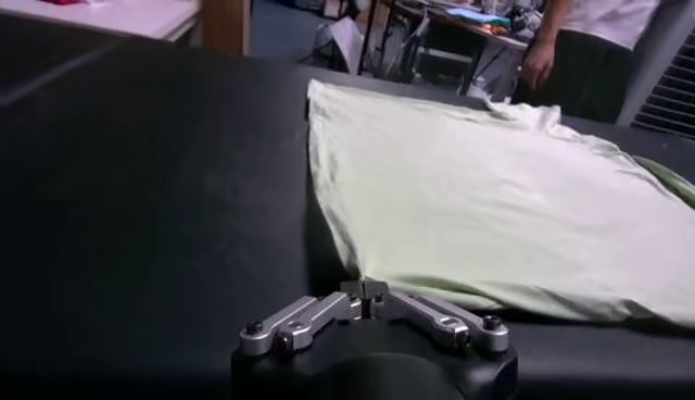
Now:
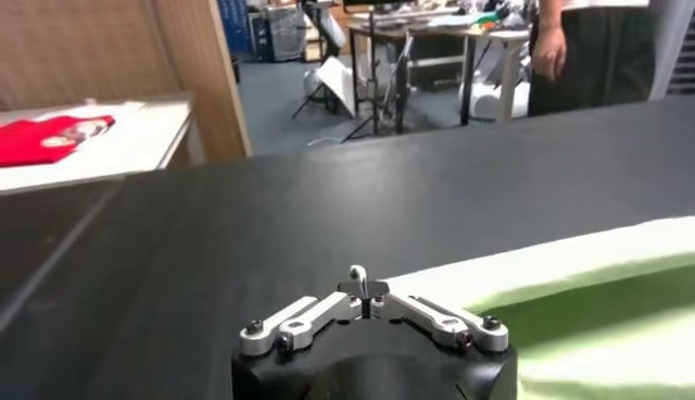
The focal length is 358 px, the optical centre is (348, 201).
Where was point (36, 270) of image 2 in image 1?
[39, 75]
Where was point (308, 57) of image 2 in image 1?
[327, 11]
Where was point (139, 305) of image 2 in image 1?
[127, 120]
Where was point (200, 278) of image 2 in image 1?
[182, 118]
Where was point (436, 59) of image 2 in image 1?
[446, 52]
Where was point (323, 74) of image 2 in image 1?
[335, 30]
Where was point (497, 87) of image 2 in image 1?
[490, 94]
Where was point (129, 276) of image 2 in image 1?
[122, 101]
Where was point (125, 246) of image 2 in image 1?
[121, 82]
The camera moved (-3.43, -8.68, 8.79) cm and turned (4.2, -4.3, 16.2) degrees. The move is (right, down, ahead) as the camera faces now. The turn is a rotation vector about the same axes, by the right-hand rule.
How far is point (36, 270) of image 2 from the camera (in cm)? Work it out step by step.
Same point in image 1: (39, 75)
Lens distortion: small
With the camera's turn undone = (39, 75) rotated by (-4.2, 4.3, -16.2) degrees = (69, 190)
Parallax in y = 190 - 270 = -80 px
Pixels from centre = 190 - 201 = -11 px
Depth = (focal length · move down - pixels from centre · move ahead) / parallax = (358 · (-8.68) - (-11) · 8.79) / (-80) = (-3107.44 - (-96.69)) / (-80) = -3010.75 / (-80) = 37.6 cm
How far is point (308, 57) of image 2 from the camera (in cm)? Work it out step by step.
Same point in image 1: (327, 11)
Lens distortion: small
With the camera's turn undone = (327, 11) rotated by (-4.2, 4.3, -16.2) degrees = (307, 53)
Parallax in y = 53 - 57 = -4 px, too small to triangulate
Estimated depth ≈ 578.7 cm
